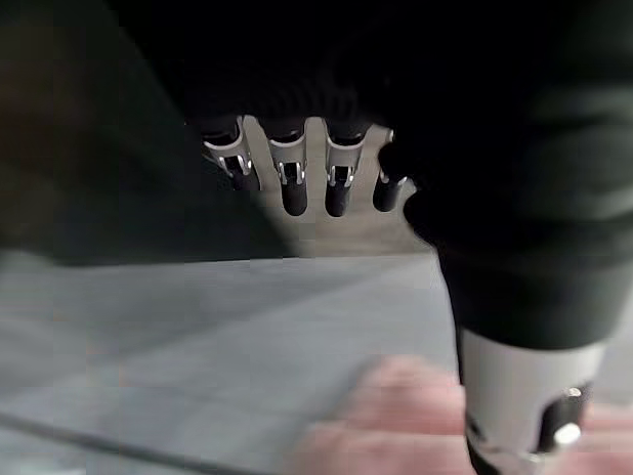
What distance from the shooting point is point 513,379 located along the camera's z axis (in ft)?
0.220

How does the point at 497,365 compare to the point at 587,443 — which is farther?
the point at 587,443

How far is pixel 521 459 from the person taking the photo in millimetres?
79

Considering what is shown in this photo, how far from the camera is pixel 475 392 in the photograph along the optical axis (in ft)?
0.255

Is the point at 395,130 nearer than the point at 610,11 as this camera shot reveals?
No

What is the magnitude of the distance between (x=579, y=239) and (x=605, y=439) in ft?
0.841

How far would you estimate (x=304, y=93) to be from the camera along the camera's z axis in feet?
0.240

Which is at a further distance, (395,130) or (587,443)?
(587,443)

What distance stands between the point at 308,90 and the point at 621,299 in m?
0.073

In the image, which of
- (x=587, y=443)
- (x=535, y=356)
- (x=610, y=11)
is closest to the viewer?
(x=610, y=11)

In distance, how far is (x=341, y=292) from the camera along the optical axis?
0.319 meters

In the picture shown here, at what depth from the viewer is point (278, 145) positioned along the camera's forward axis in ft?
0.456

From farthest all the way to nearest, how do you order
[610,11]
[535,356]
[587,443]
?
[587,443] → [535,356] → [610,11]

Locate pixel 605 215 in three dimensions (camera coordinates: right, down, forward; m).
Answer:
(0.045, -0.003, 0.050)

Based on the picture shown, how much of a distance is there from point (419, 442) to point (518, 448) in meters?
0.188

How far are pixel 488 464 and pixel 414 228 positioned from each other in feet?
0.241

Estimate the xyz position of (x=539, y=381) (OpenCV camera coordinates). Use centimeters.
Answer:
(4.7, 3.0, 6.6)

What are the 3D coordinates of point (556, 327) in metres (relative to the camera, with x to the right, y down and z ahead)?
(0.043, 0.016, 0.057)

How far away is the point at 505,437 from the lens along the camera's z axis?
7.7 centimetres

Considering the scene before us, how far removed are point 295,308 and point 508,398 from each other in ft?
0.866

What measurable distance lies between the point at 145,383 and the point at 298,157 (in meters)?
0.303

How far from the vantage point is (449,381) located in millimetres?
250

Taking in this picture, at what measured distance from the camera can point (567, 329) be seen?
5.7 centimetres
